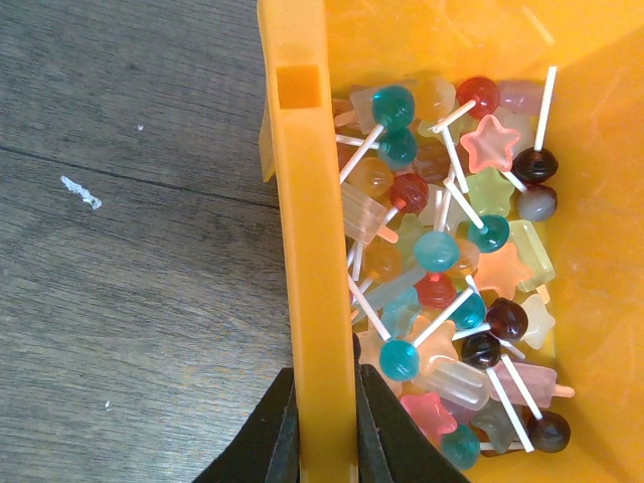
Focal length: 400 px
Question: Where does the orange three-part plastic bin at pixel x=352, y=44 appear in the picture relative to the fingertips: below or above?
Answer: above

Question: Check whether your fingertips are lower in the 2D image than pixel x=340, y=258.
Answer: yes

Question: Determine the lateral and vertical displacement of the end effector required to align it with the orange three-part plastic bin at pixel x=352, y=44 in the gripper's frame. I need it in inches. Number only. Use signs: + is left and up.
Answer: [-0.3, 3.0]

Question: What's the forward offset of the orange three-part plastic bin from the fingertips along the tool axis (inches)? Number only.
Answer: 2.3

